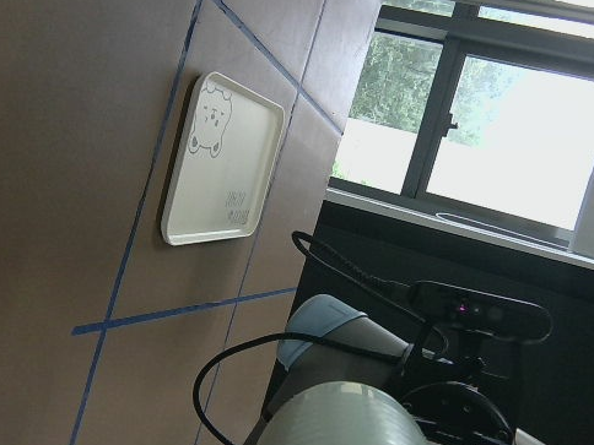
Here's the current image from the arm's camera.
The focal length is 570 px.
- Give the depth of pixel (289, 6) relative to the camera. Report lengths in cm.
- Its depth is about 87.5 cm.
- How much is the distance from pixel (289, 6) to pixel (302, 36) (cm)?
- Estimated: 9.5 cm.
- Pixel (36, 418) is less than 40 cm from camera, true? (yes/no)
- no
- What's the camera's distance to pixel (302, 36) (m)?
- It's roughly 0.966 m from the lens.
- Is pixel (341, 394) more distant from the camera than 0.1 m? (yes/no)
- yes
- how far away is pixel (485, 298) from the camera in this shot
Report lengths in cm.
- The camera is 36.8 cm from pixel (485, 298).
